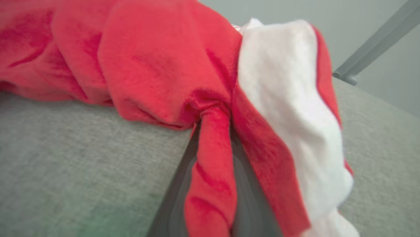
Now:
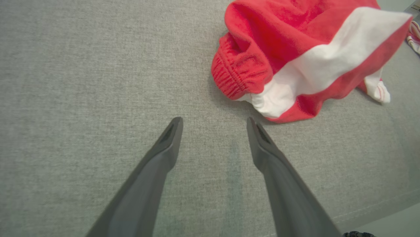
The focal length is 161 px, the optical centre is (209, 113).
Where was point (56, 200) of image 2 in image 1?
out of view
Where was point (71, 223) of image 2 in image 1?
out of view
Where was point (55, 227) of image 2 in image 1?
out of view
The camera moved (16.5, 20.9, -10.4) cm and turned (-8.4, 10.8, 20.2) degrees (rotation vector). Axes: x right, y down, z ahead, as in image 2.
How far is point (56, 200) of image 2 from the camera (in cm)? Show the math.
Same point in image 1: out of view, so can't triangulate
Depth by eye ≈ 8.6 cm
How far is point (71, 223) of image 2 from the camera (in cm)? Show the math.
Same point in image 1: out of view, so can't triangulate
Depth by eye ≈ 8.5 cm
